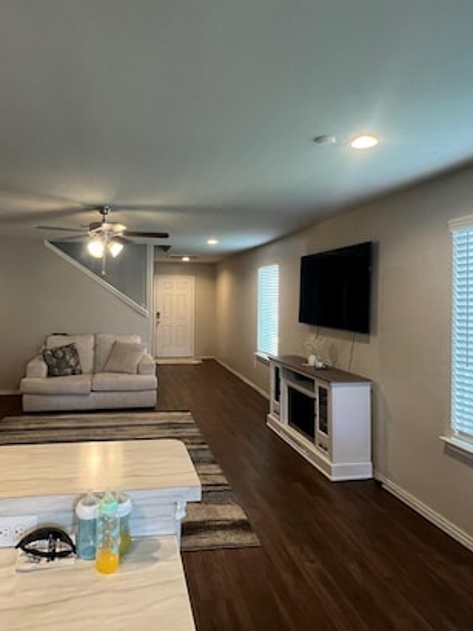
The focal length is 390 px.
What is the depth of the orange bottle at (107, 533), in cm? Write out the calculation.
Edge pixels: (109, 493), (107, 574)
True size ≈ 19.7 cm
Apparent size = √((109 − 107)² + (574 − 493)²) = 81 px
Depth = focal length × true size ÷ apparent size = 390 × 19.7 ÷ 81 = 94.9 cm
